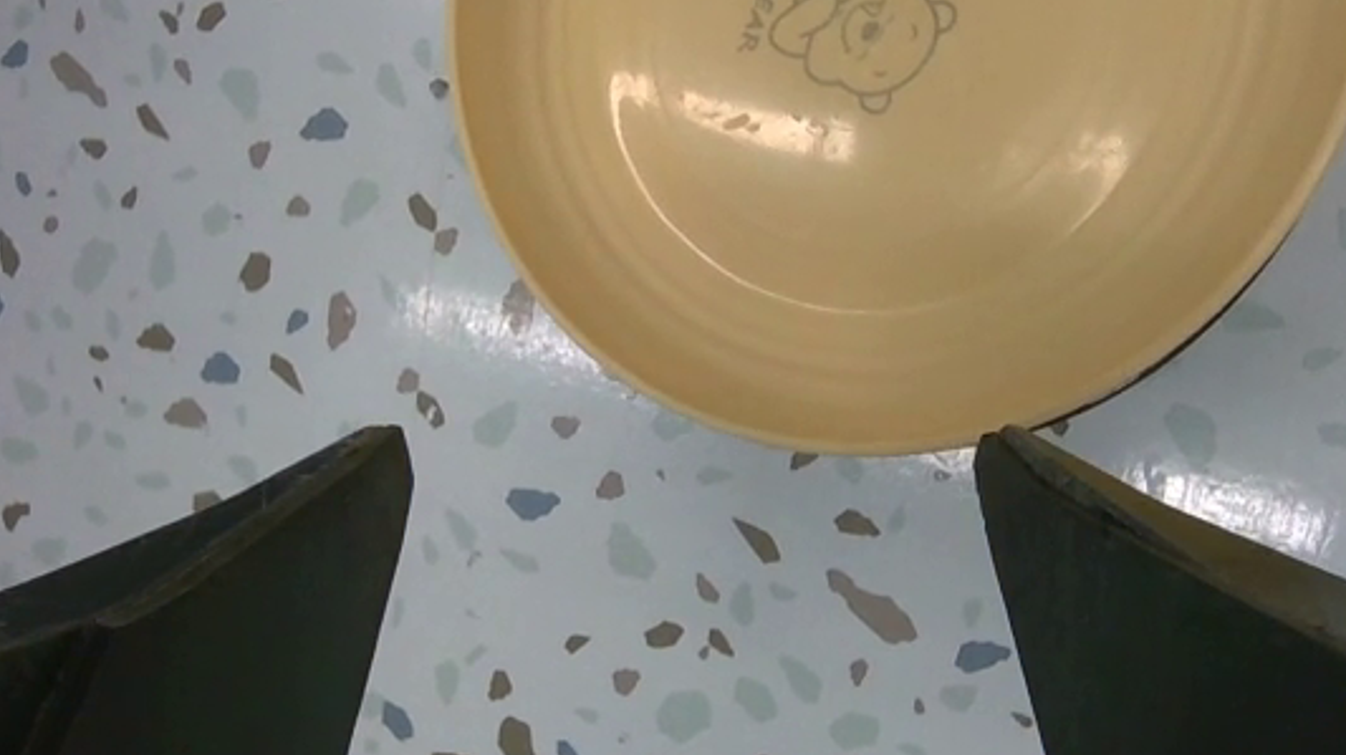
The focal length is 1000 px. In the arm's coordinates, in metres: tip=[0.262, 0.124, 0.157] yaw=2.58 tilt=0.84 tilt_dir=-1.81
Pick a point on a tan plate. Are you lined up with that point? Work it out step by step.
Tan plate: pixel (915, 49)
Where the gripper would land if it went straight down: (821, 372)
Error right in the picture ≈ 0.020 m
Error up in the picture ≈ 0.074 m
Picture right, in the arm's axes = (cos(yaw), sin(yaw)) = (cos(2.58), sin(2.58)) = (-0.846, 0.533)
Picture up, in the arm's axes = (-sin(yaw), cos(yaw)) = (-0.533, -0.846)
Move = error right × picture right + error up × picture up = 0.020 × (-0.846, 0.533) + 0.074 × (-0.533, -0.846) = (-0.056, -0.052) m
Target = tip + move = (0.262, 0.124) + (-0.056, -0.052) = (0.206, 0.072) m
Length of the move = √((-0.056)² + (-0.052)²) = 0.076 m
Lined up (within 0.02 m)? 0.076 ≥ 0.02, so no
